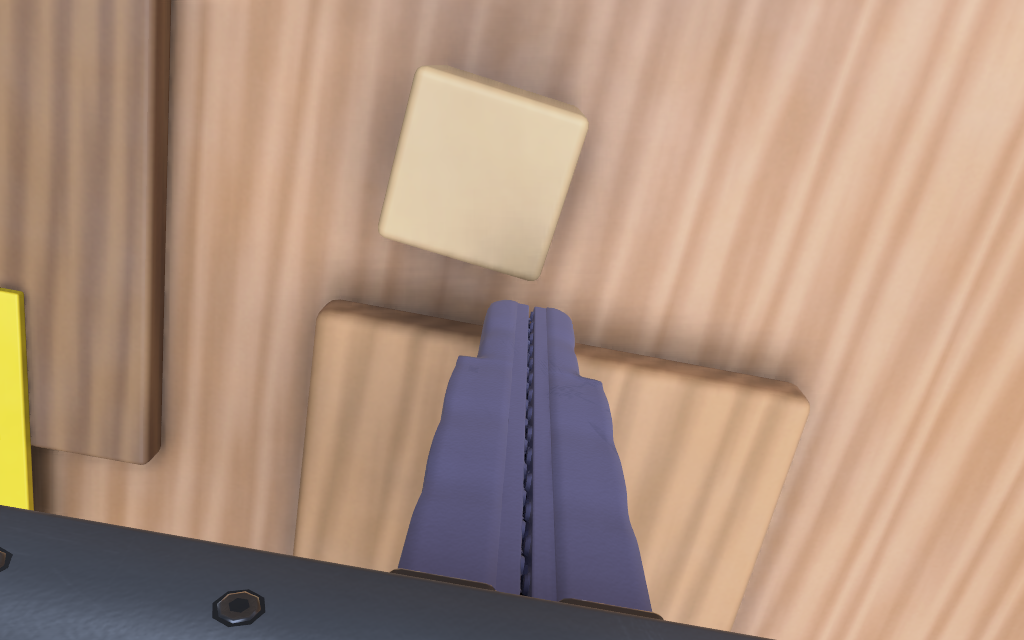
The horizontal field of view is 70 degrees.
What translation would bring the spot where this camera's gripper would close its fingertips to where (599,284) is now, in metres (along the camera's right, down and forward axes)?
(0.029, -0.020, 0.057)

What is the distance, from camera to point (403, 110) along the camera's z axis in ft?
0.81

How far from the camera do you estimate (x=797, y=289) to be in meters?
0.26

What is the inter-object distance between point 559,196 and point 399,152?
0.153 feet

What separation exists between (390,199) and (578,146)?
5.5 centimetres

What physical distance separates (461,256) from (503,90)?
0.157ft

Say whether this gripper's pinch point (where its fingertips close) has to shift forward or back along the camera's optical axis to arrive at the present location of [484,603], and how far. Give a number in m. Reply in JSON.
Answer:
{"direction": "back", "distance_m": 0.133}

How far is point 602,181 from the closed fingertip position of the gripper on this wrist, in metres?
0.08

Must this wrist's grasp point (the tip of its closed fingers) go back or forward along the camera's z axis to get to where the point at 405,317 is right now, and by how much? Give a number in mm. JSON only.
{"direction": "forward", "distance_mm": 53}

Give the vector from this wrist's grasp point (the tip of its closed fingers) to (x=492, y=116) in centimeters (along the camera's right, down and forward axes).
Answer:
(-0.9, -6.2, -0.9)

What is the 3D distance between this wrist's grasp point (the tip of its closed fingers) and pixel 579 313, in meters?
0.07

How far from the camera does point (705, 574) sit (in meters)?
0.28

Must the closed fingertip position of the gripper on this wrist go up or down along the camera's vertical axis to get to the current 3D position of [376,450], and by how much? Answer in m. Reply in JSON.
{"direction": "down", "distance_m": 0.042}

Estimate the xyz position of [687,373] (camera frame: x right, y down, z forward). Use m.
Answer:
(0.063, 0.019, 0.260)

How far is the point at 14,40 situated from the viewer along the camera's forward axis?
23.1cm

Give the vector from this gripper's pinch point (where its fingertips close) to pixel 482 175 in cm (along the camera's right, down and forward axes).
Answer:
(-1.2, -4.7, -0.4)

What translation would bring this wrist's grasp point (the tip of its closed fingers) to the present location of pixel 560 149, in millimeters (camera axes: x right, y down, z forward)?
(10, -54, -7)

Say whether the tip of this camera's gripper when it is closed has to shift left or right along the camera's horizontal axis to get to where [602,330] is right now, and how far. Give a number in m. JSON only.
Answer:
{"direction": "right", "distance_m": 0.030}

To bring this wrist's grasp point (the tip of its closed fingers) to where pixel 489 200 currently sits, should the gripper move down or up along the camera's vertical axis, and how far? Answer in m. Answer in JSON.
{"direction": "up", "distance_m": 0.041}

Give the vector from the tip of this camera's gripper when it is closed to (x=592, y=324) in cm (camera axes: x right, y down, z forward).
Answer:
(2.7, -0.5, 6.3)
